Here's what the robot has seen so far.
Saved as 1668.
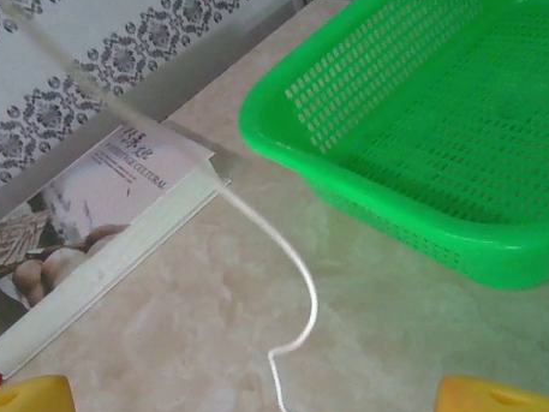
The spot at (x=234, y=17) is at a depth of 693 millimetres.
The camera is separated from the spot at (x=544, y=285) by 291 millimetres.
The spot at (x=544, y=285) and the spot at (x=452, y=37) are 277 millimetres apart.
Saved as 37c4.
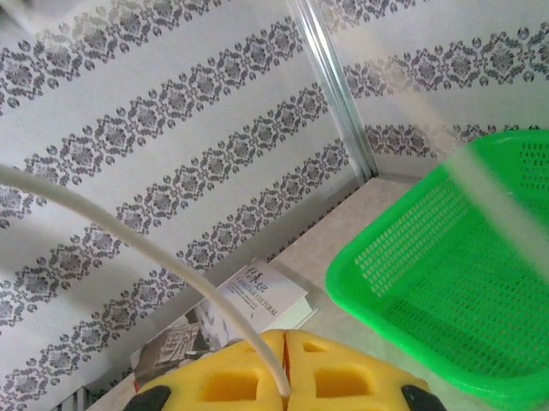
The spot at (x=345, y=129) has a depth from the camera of 788 millimetres.
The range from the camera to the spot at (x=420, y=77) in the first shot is 453 millimetres.
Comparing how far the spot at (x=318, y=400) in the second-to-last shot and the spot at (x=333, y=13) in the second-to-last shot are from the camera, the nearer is the spot at (x=318, y=400) in the second-to-last shot.
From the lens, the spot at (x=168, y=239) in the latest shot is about 666 millimetres away.
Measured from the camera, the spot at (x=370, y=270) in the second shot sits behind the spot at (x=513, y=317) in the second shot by 90 millimetres.
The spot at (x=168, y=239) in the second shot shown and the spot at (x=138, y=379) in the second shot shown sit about 241 millimetres from each other.
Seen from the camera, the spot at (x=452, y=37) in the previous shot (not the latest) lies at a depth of 470 millimetres.
